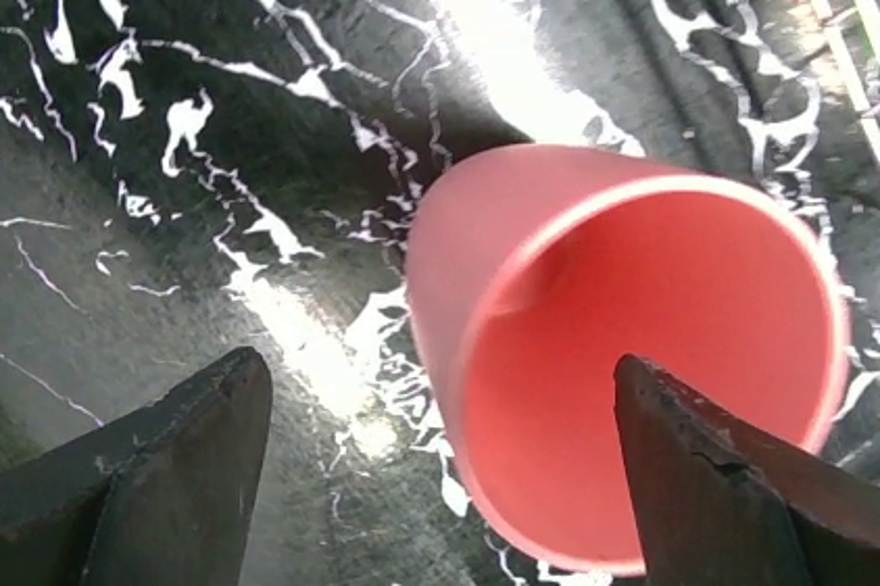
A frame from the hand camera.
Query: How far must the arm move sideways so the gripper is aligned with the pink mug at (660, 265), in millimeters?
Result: right by 52
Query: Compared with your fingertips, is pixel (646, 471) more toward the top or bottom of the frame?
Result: bottom
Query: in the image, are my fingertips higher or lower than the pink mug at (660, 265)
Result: lower
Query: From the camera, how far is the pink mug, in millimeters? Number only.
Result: 202
